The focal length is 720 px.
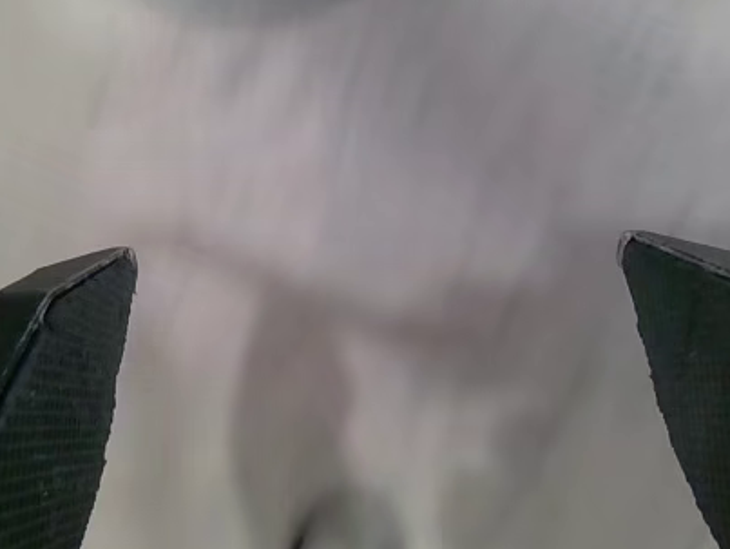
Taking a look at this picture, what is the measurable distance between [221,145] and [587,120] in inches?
3.41

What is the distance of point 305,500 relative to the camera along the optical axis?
0.444 ft

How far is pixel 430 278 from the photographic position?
0.154 meters

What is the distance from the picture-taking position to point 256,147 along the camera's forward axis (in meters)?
0.167

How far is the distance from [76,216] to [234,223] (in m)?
0.036

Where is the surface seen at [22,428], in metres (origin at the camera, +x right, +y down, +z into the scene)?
(-0.032, 0.014, 0.066)

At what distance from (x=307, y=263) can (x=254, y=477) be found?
0.045 meters

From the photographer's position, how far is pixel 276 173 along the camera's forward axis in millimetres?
165

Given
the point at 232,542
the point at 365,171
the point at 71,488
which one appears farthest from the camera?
the point at 365,171

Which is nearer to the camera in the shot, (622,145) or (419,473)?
(419,473)

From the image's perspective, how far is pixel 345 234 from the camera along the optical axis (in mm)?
158

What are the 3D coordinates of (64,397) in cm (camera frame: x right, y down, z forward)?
(-3.2, 1.3, 7.5)

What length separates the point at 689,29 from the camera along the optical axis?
0.182 meters

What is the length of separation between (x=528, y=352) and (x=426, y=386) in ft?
0.070

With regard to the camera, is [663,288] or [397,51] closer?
[663,288]

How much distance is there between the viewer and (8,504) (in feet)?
0.208

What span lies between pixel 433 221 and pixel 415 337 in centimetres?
2.7

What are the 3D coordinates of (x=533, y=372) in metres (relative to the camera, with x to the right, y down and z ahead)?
(0.033, 0.019, 0.145)

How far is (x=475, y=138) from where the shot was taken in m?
0.168

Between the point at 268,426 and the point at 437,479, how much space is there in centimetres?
3.3

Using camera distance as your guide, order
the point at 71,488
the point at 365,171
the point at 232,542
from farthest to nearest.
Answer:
1. the point at 365,171
2. the point at 232,542
3. the point at 71,488

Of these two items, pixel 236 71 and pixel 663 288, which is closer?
pixel 663 288

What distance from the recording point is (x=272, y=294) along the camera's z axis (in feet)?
0.497
